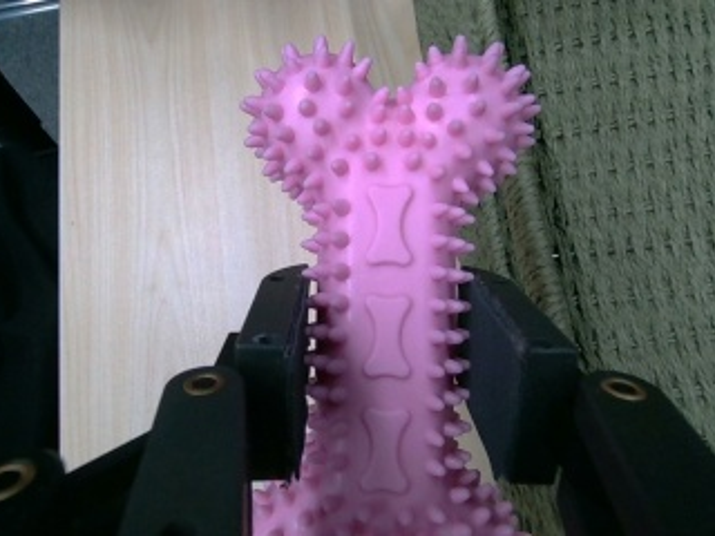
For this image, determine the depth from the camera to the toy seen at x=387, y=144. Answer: The camera sees the toy seen at x=387, y=144 at a depth of 3.2 inches.
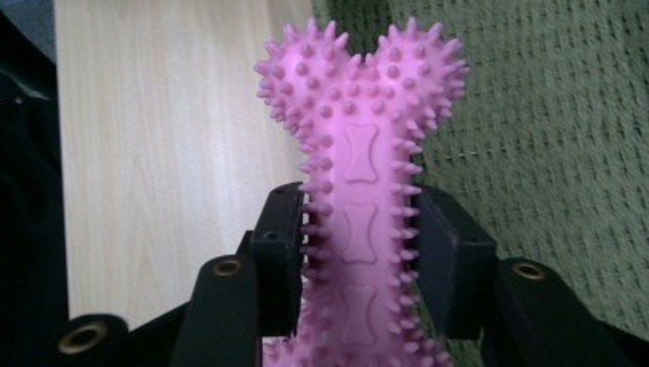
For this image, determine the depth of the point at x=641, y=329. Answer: The camera sees the point at x=641, y=329 at a depth of 9.3 inches.
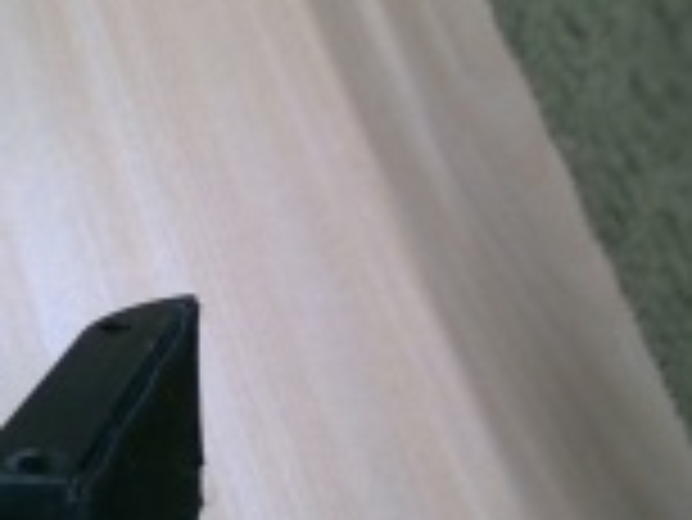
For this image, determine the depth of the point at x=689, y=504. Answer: The camera sees the point at x=689, y=504 at a depth of 8.3 inches.
